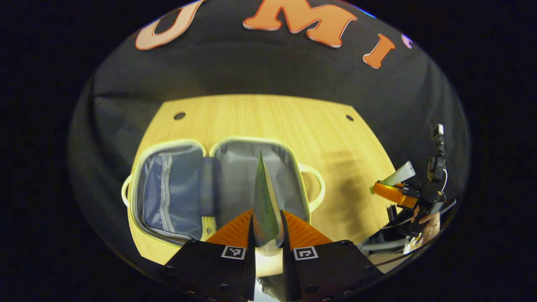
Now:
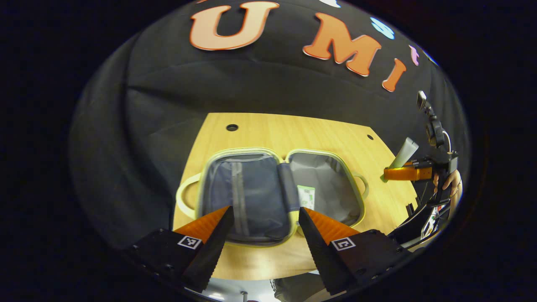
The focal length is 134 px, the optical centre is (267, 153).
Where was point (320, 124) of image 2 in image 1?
[283, 104]
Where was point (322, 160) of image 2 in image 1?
[268, 149]
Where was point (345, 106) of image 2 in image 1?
[314, 82]
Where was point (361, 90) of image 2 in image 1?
[333, 63]
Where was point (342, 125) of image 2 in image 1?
[313, 104]
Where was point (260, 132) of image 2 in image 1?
[206, 118]
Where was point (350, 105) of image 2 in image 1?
[320, 81]
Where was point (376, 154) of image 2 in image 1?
[354, 138]
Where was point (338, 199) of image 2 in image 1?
[283, 199]
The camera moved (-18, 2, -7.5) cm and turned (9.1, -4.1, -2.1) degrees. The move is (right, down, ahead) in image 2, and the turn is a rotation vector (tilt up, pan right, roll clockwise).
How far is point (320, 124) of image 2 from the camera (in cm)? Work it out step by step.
Same point in image 1: (283, 104)
Lens distortion: too large to triangulate
Estimated depth ≈ 75.7 cm
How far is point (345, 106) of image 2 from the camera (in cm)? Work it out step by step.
Same point in image 1: (314, 82)
Lens distortion: too large to triangulate
Estimated depth ≈ 65.3 cm
